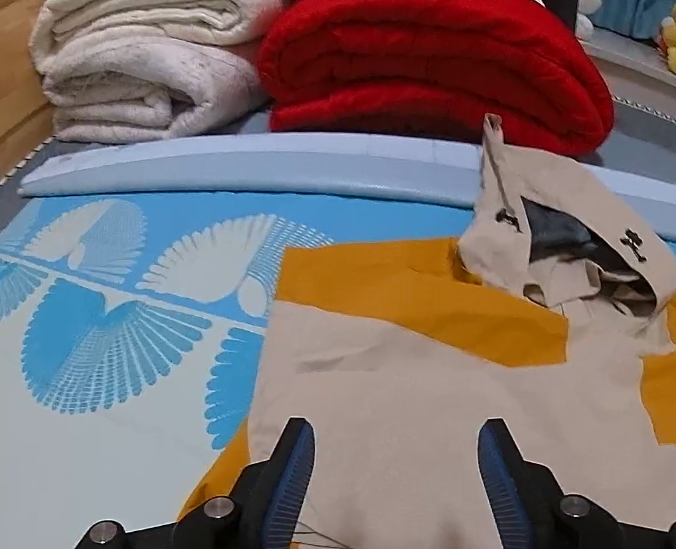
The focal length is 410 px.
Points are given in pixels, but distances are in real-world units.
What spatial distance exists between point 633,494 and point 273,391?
0.984ft

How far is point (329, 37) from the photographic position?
1.722 feet

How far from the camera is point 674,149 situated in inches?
26.79

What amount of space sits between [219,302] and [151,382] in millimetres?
108

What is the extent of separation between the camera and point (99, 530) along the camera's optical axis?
0.065 m

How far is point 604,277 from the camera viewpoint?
0.357 meters

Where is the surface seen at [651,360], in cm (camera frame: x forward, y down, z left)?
(29.2, 7.2, -28.8)

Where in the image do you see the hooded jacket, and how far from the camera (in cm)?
(465,437), 27.6 cm

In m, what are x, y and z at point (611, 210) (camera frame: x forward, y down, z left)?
(0.391, -0.083, -0.307)

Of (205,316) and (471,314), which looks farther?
(205,316)

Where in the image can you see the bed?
[0,470]

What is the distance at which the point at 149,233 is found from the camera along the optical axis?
0.505m

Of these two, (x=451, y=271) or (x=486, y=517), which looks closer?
(x=486, y=517)

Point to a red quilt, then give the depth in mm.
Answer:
(438, 65), 533 mm

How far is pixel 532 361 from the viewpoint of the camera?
1.022 ft

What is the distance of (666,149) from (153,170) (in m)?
1.019

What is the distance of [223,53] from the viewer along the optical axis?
2.004ft

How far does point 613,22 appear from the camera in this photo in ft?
3.738

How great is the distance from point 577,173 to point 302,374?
1.447 feet

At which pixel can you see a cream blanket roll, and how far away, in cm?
(146, 65), 58.0 cm
